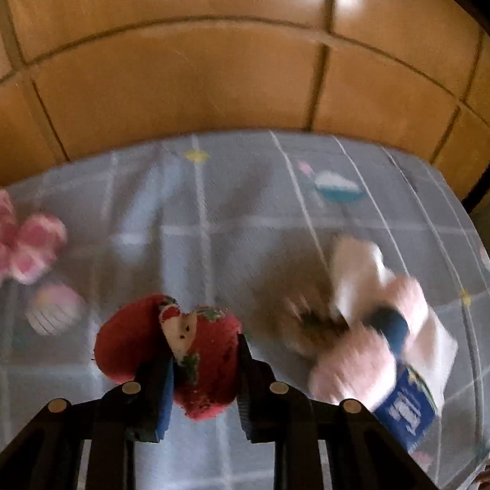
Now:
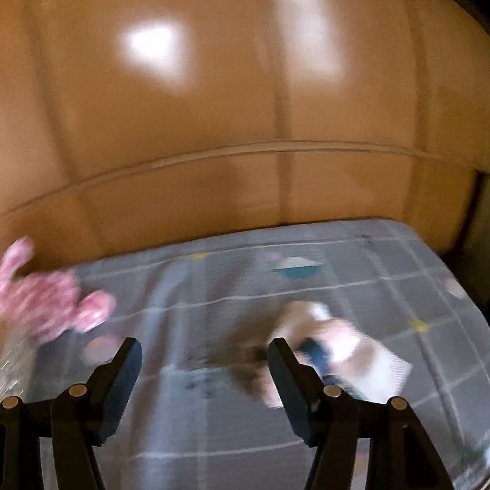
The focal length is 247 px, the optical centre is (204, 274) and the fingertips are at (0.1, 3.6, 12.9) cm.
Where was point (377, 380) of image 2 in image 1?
[436, 367]
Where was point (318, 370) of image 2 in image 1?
[393, 353]
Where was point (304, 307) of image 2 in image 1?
[361, 250]
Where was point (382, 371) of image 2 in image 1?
[440, 355]
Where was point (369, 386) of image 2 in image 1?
[431, 374]
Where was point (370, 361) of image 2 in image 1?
[432, 341]
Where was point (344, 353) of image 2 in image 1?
[415, 331]
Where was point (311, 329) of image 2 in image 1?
[378, 290]
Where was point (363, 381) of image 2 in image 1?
[427, 368]
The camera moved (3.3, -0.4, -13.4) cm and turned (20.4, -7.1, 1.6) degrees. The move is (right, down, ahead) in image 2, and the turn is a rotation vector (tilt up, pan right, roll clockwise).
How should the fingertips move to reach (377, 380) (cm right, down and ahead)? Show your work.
In image 1: (436, 367)
Lens distortion: too large to triangulate
Depth by eye ≈ 20.6 cm
Right of the camera ≈ 19.4 cm
Down from the camera ≈ 11.8 cm
Offset = (right, down, depth) − fingertips = (19.4, 11.8, 20.6) − (0.1, 3.6, 12.9) = (19.3, 8.2, 7.7) cm
Between the fingers? no
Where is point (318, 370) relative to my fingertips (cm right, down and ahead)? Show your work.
In image 1: (393, 353)
Lens distortion: too large to triangulate
Depth by eye ≈ 21.4 cm
Right of the camera ≈ 11.4 cm
Down from the camera ≈ 9.5 cm
Offset = (right, down, depth) − fingertips = (11.4, 9.5, 21.4) − (0.1, 3.6, 12.9) = (11.3, 5.9, 8.5) cm
Between the fingers? no
